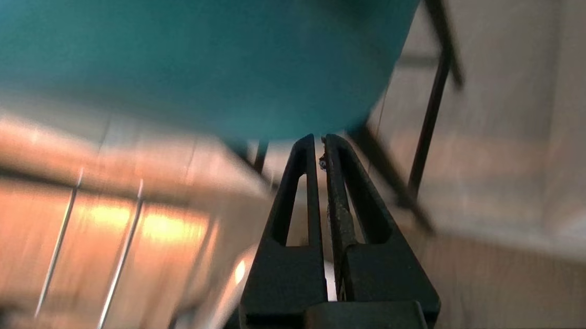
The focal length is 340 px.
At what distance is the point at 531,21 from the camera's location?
788mm

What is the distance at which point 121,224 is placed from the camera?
1183 millimetres

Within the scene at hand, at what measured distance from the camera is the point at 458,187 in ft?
2.466

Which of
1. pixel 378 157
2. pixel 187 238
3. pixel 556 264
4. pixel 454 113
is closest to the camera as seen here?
pixel 378 157

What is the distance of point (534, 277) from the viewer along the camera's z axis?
650mm

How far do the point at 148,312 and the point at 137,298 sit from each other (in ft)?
0.219

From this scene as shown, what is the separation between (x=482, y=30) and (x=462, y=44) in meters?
0.058

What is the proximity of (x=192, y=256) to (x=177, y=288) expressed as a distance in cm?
10.0

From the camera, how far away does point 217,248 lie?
0.977 meters

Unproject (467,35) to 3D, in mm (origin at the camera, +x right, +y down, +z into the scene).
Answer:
(444, -328, 845)

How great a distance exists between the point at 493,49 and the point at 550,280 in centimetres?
52.8

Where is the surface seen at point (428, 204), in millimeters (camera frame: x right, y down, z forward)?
(308, 90, 771)

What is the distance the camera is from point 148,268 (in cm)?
107.3

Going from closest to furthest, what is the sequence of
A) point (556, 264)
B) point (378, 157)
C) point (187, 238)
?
point (378, 157)
point (556, 264)
point (187, 238)

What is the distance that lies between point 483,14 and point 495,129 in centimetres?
31.5

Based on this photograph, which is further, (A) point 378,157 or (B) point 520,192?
(B) point 520,192

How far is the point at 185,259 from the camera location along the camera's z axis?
1018 mm

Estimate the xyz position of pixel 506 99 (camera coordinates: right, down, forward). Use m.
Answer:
(0.486, -0.149, 0.762)

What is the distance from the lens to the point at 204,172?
3.530ft

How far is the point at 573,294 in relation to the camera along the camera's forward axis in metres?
0.620

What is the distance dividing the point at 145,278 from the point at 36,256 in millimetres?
620

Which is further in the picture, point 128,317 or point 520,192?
point 128,317

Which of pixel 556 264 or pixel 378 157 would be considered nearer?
pixel 378 157
